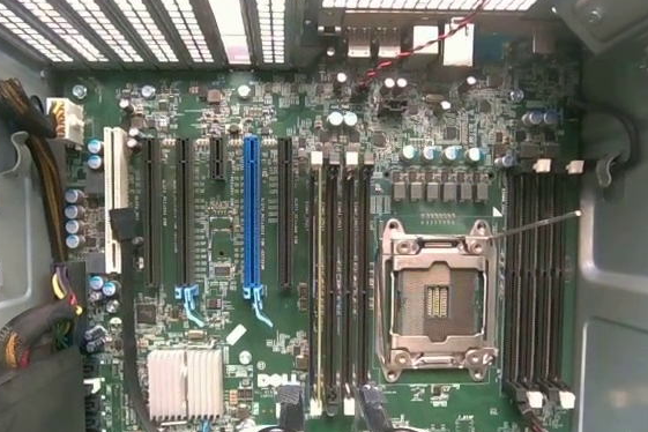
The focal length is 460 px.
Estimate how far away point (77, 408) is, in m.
0.255
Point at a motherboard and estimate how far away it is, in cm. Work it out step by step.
Position in the image: (418, 298)
Endpoints: (88, 305), (572, 269)
Size in the image = sqrt((572 - 88)^2 + (305 - 269)^2) = 485 px
Real size ≈ 30.9 cm
Depth = focal length * real size / size in the image = 460 * 30.9 / 485 = 29.3 cm
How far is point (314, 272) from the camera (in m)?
0.283
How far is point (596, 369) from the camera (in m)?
0.276
